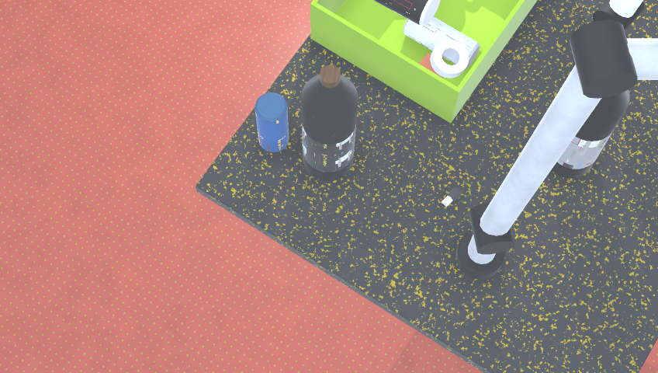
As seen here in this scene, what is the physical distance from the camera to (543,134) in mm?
1349

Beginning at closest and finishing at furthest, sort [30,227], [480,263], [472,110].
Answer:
[480,263]
[472,110]
[30,227]

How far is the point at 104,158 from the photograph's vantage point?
2.705 metres

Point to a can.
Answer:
(271, 122)

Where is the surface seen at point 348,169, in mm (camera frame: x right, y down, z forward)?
(34, -30, 1870)

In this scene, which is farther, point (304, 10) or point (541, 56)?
point (304, 10)

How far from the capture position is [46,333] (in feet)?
8.330

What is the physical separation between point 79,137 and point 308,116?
121.2 centimetres

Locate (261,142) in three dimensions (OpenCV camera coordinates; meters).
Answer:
(-0.115, -0.075, 1.870)

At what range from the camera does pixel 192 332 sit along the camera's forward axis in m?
2.544

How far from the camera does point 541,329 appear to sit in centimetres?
178.1

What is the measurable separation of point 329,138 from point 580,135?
40.0cm

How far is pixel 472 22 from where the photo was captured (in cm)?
199.0

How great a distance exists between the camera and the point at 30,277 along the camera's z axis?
2.590 metres

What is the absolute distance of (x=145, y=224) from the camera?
2.642m

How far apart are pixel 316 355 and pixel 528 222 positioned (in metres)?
0.839

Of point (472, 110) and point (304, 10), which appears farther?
point (304, 10)

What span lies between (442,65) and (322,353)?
2.982ft
